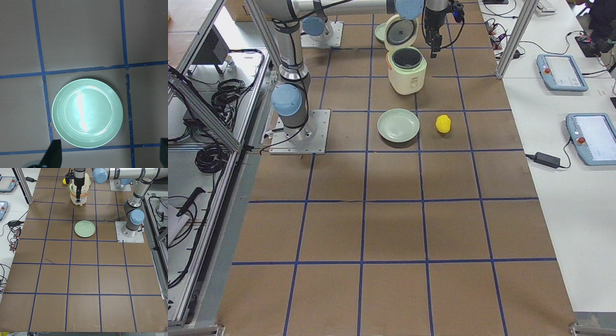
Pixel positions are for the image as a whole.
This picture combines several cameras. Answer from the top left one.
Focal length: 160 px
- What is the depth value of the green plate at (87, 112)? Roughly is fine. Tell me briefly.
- Close to 48 cm.
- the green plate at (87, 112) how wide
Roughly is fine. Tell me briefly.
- I'd estimate 21 cm.
